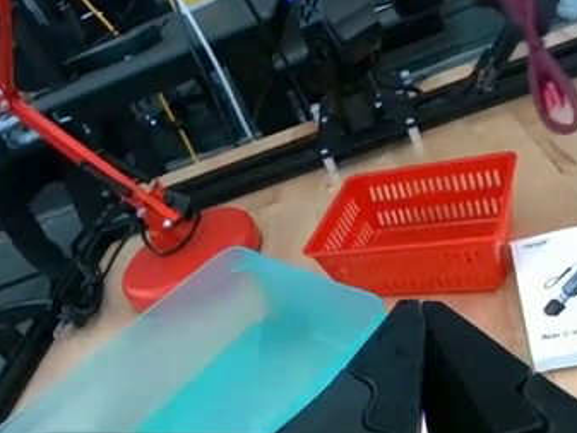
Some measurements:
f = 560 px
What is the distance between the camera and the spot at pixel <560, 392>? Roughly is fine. 6 cm
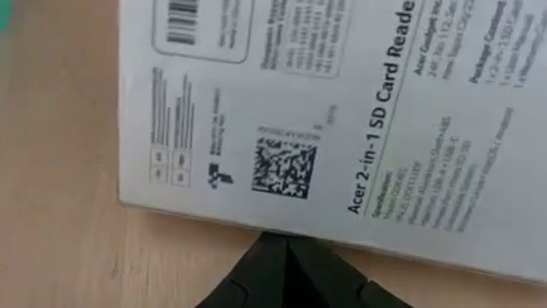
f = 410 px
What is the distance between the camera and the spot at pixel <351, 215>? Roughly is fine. 9 cm
